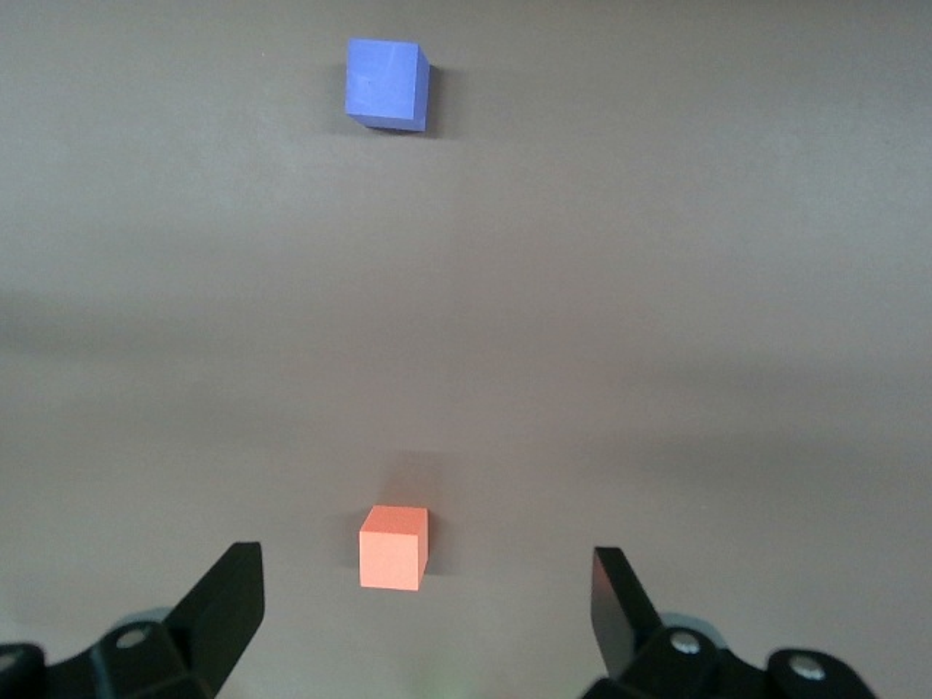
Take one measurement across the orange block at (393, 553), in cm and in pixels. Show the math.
True size ≈ 8.2 cm
Endpoints: (393, 507), (393, 589)
Apparent size = 589 − 507 = 82 px
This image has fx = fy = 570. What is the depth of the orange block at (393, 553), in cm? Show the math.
Depth = focal length × true size / apparent size = 570 × 8.2 / 82 = 57.0 cm
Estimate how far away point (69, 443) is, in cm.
63.9
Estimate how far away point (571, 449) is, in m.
0.590
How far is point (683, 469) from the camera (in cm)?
58.5
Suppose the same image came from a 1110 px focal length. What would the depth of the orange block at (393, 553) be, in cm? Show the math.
Depth = focal length × true size / apparent size = 1110 × 8.2 / 82 = 111.0 cm
